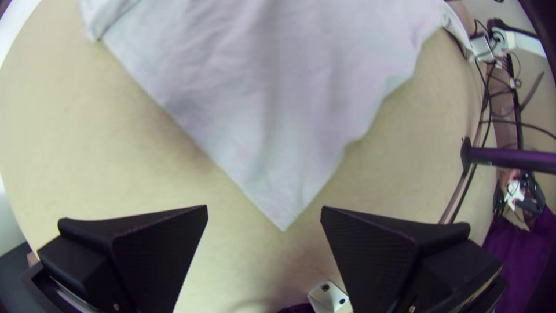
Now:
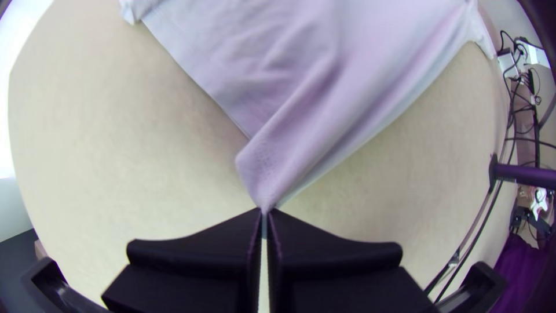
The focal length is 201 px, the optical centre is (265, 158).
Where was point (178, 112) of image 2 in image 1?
[134, 121]
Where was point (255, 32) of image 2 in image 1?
[197, 40]
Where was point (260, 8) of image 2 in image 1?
[204, 16]
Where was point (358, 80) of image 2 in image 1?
[298, 75]
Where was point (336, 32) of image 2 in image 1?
[276, 31]
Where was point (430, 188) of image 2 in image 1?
[387, 174]
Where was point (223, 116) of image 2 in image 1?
[171, 122]
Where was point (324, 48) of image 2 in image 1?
[263, 48]
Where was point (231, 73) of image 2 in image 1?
[177, 82]
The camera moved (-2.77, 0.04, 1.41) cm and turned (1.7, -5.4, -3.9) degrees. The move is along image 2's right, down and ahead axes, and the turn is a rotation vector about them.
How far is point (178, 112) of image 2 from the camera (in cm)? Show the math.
Match in image 1: (134, 121)
Lens distortion: too large to triangulate
Estimated depth: about 12.9 cm
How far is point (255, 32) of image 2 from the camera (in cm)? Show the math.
Match in image 1: (197, 40)
Lens distortion: too large to triangulate
Estimated depth: about 12.9 cm
